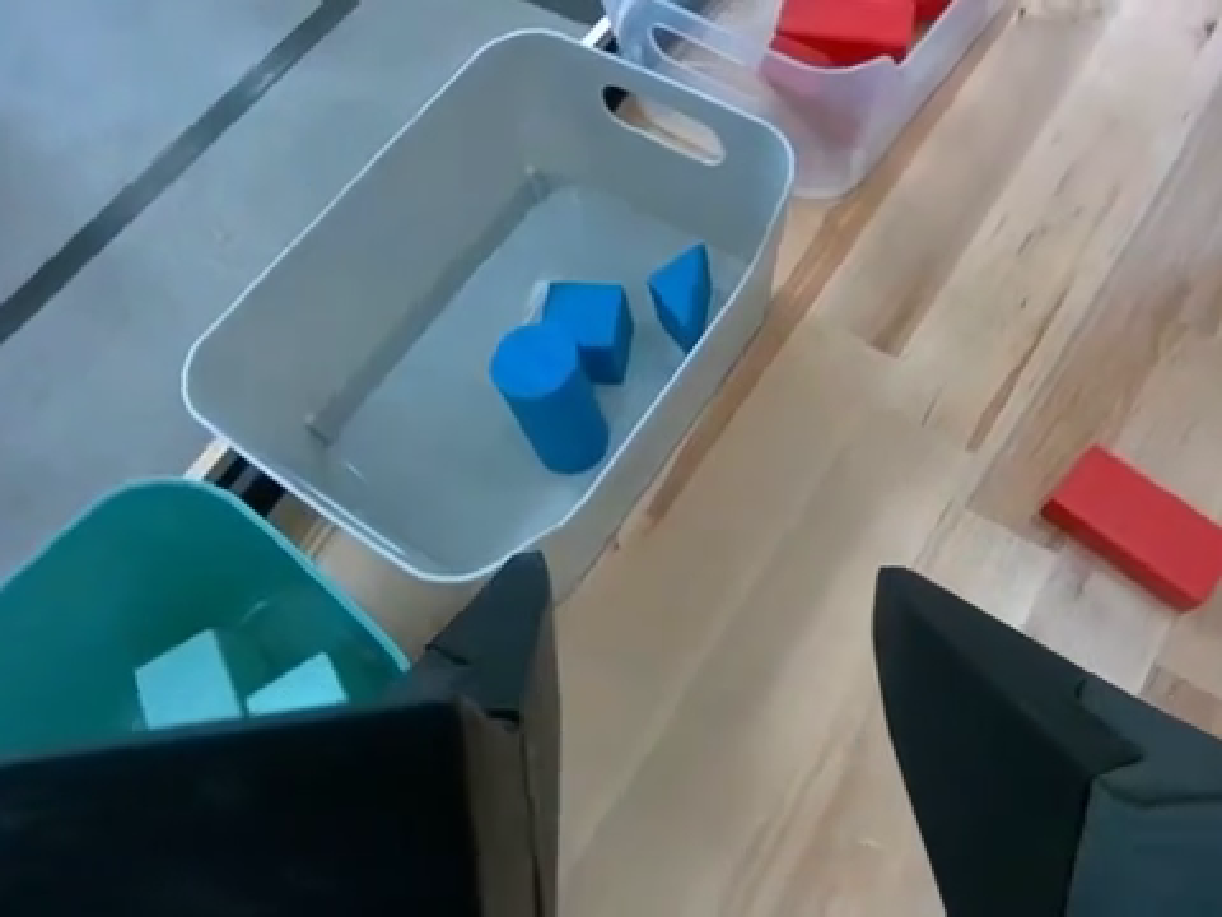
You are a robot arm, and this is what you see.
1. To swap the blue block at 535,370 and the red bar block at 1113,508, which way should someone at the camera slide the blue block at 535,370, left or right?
right
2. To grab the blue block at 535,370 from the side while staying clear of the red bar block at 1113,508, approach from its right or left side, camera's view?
left
